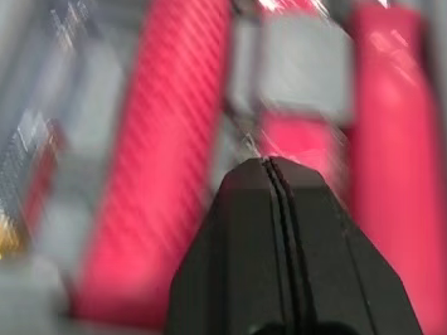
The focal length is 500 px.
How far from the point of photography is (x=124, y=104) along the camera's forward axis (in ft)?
0.373

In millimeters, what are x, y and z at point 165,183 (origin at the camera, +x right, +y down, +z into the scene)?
(-12, 3, 102)

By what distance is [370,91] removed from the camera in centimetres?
12.8

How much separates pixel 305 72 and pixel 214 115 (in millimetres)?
27

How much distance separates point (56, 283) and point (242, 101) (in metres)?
0.058

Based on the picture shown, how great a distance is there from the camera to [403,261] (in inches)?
4.23

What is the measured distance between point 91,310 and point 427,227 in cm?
7.3

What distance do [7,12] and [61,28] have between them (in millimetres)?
13

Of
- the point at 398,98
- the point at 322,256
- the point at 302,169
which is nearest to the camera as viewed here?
the point at 322,256

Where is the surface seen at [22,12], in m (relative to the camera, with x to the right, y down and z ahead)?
(-0.051, -0.039, 0.122)

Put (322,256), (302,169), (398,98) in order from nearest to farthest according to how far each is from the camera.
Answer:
(322,256) → (302,169) → (398,98)

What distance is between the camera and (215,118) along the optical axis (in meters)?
0.115

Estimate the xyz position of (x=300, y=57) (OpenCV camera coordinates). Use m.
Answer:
(0.020, -0.028, 0.126)

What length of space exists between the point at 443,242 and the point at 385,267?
0.051 m

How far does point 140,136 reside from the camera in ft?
0.352

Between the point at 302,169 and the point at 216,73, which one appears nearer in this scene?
the point at 302,169

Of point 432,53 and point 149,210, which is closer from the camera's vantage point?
point 149,210

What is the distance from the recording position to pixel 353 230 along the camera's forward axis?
0.233 feet

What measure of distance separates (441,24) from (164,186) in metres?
0.098

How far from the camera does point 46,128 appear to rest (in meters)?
0.111

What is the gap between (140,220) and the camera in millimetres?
99

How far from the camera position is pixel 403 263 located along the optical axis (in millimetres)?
107

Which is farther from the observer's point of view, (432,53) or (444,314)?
(432,53)
